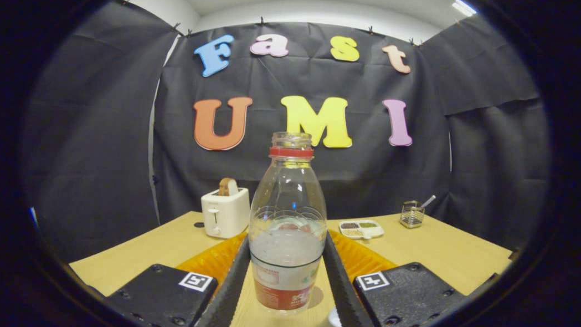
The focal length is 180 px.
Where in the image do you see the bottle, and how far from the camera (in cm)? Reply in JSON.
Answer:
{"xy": [287, 223], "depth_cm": 10.2}

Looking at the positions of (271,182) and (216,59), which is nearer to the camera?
(271,182)

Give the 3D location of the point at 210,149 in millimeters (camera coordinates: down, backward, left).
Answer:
(-75, -814, 394)

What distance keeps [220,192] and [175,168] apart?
407mm

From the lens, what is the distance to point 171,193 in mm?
803

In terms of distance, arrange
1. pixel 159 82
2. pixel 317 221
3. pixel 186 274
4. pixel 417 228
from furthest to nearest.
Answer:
pixel 159 82, pixel 417 228, pixel 317 221, pixel 186 274

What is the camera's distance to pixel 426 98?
0.832 m

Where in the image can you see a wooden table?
(451, 250)

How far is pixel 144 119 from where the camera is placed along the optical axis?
68.9cm

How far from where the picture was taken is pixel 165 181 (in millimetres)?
797

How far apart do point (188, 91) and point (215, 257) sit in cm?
103.7

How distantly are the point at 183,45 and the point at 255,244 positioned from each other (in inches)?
55.02

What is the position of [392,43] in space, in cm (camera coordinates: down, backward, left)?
(-101.7, -84.5, -78.2)

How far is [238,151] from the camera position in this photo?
820 mm

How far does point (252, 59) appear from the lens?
82.7 centimetres

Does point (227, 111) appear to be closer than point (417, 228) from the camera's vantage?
No

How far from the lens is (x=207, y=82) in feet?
2.681

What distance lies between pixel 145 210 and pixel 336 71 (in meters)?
1.363

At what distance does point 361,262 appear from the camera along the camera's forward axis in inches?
3.40
